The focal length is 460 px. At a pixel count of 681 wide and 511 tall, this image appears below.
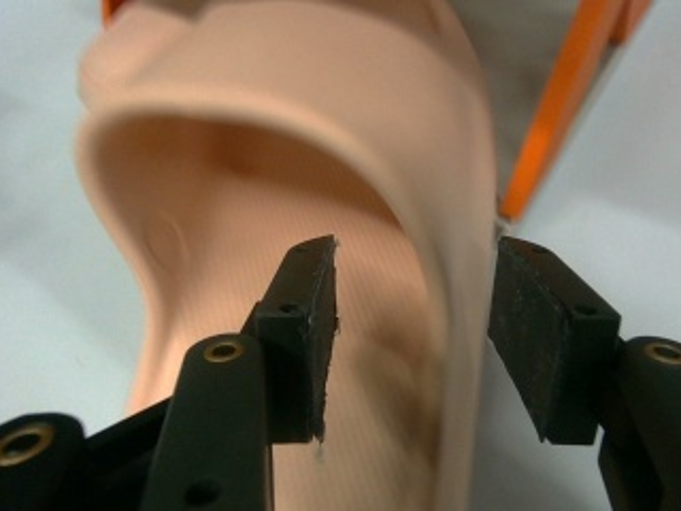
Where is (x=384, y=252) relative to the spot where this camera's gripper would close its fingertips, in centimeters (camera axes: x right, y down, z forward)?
(0.0, -0.8, 5.3)

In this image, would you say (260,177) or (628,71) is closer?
(260,177)

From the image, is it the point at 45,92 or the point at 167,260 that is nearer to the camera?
the point at 167,260

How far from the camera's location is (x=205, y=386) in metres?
0.064

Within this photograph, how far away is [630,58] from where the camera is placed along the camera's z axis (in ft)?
0.661

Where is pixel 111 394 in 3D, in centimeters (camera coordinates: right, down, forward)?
(-7.9, 4.9, 16.6)

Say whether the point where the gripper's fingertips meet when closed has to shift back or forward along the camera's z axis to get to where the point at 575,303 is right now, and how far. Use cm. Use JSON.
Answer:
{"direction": "back", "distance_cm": 4.1}

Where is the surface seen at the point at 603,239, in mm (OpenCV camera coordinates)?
(94, -6, 159)

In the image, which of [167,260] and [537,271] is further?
[167,260]

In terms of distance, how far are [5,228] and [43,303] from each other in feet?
0.178

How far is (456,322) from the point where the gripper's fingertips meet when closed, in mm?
17

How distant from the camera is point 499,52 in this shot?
215 mm

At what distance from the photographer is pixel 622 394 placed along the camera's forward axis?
0.062m

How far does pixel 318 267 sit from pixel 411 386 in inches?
2.30

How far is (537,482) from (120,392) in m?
0.138

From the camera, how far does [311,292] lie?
0.081m

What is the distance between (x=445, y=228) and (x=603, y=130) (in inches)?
4.56

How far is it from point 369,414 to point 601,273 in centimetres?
9.3

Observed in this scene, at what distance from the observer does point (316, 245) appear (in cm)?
10.5

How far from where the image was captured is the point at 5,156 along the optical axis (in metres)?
0.250

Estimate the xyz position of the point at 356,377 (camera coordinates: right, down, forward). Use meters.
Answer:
(0.005, 0.036, 0.138)

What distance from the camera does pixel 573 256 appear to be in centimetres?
15.7

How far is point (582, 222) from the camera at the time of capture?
0.164 m

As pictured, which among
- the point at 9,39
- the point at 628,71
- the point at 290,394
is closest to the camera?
the point at 290,394

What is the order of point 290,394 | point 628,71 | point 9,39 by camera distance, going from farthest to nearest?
point 9,39
point 628,71
point 290,394

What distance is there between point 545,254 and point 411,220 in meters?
0.028

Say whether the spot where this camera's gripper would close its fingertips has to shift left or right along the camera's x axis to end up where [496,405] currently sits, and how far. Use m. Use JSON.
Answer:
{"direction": "right", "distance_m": 0.030}
